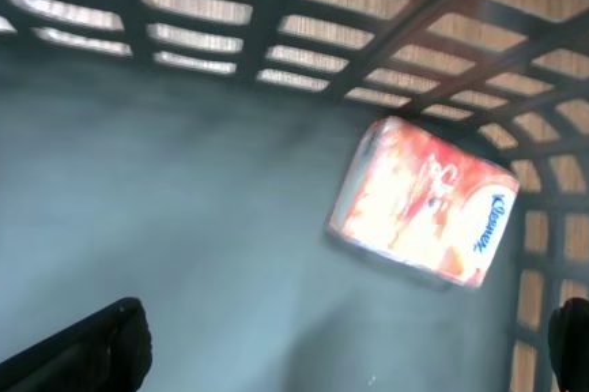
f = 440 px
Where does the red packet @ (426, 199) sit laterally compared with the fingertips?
0.030m right
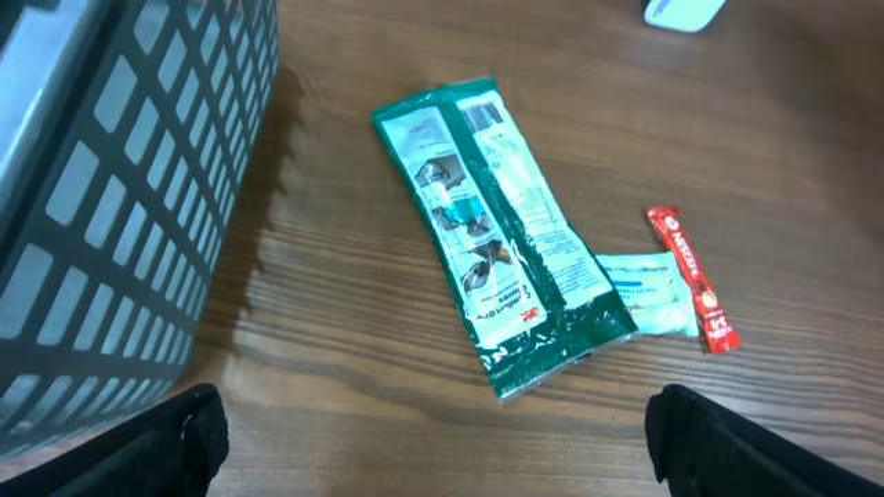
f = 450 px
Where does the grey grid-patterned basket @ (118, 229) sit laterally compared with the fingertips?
0.141m left
